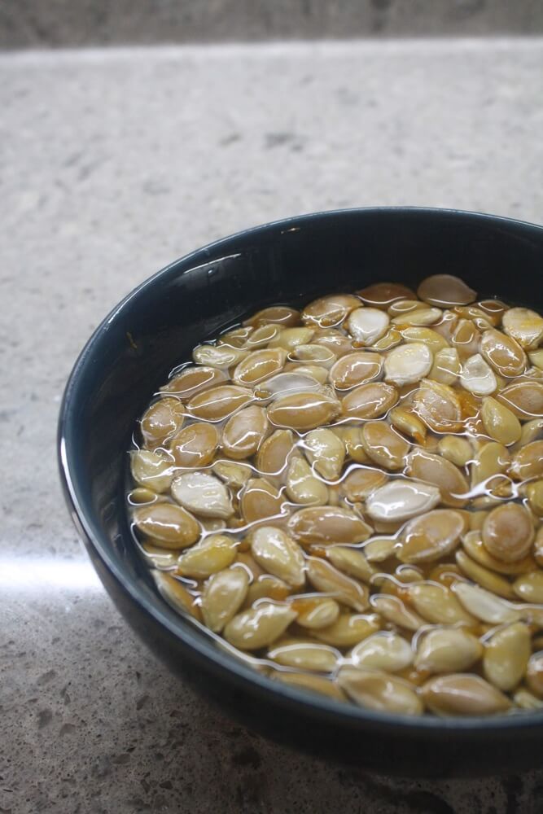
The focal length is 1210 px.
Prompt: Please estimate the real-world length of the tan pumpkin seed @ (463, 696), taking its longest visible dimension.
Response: 0.7 inches.

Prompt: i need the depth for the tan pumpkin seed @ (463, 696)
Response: 9.1 inches.

